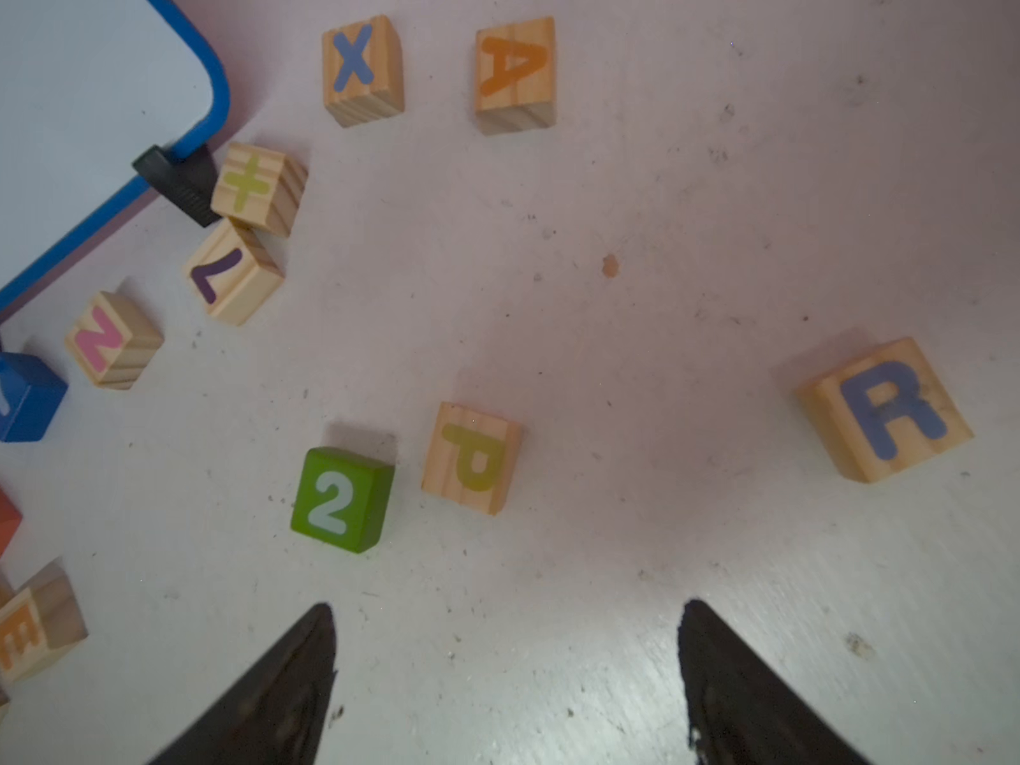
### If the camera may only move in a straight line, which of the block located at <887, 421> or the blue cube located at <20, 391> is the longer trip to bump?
the blue cube

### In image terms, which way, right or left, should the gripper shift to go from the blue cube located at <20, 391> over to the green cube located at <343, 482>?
right

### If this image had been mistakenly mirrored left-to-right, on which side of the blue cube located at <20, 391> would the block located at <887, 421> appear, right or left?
left

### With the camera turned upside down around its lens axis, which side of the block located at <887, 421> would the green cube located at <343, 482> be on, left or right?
right

